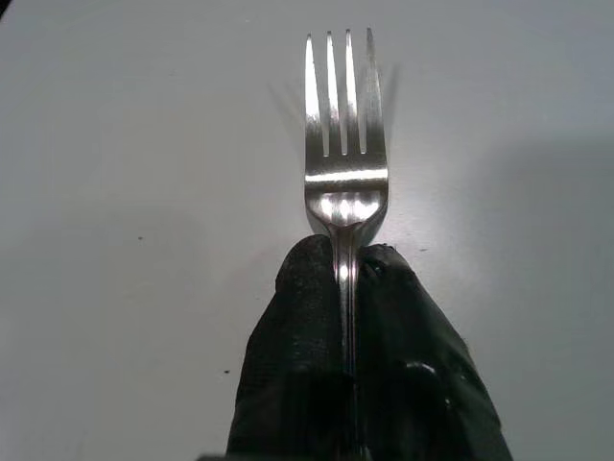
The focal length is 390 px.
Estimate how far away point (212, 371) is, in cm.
10.2
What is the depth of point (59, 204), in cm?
13.5
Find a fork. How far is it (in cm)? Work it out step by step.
Location: (346, 182)
Opposite edges: (305, 202), (387, 202)
Span in pixels = 387 - 305 = 82 px
Physical span ≈ 2.3 cm
Distance from the camera = focal length × physical span / span in pixels = 390 × 2.3 / 82 = 10.9 cm
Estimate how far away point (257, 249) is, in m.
0.115
